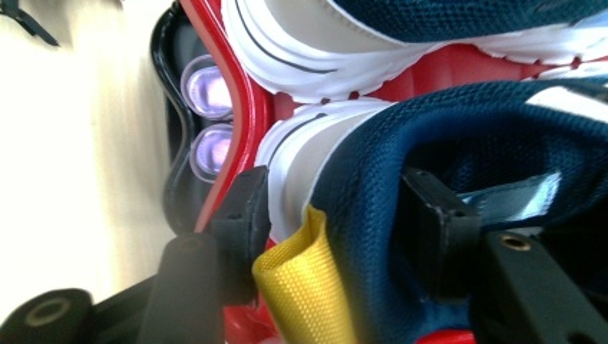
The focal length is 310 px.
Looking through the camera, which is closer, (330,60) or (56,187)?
(330,60)

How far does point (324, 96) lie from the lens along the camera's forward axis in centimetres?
14.8

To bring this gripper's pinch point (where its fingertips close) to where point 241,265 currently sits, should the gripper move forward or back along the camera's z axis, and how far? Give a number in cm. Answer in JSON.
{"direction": "back", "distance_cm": 3.7}

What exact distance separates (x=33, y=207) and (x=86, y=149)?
0.09 meters

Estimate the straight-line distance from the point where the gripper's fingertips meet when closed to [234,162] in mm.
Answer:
63

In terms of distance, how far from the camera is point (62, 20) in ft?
1.20

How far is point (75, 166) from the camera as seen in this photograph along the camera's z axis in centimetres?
38.2

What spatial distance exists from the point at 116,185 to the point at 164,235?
0.09m

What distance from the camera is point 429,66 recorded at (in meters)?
0.15

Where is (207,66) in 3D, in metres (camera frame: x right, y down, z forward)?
(-0.095, -0.104, 0.307)

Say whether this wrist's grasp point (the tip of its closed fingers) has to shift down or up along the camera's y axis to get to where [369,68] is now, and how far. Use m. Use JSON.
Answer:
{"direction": "up", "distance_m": 0.051}

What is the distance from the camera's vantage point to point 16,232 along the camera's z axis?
14.26 inches

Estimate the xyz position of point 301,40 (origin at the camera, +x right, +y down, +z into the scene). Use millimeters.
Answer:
(-1, -52, 124)

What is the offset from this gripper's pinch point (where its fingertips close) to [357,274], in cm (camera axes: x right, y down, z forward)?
(0.4, 1.8, -3.7)

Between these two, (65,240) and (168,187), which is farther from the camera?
(65,240)

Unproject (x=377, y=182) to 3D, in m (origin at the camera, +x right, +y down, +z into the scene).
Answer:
(0.021, 0.003, 0.087)

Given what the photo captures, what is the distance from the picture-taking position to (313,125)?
0.438ft

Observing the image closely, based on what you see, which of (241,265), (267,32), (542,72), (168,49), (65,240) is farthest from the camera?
(65,240)

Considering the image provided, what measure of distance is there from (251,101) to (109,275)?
384 millimetres

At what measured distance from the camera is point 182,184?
339 mm

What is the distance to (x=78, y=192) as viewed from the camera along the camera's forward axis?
38.5 cm

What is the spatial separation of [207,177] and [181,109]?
8.3 cm

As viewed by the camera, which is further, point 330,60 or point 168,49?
point 168,49

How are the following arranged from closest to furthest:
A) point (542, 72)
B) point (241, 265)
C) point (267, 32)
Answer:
point (241, 265), point (267, 32), point (542, 72)

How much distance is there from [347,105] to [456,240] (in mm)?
93

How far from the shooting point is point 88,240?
0.39m

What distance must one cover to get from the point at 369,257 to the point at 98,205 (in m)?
0.42
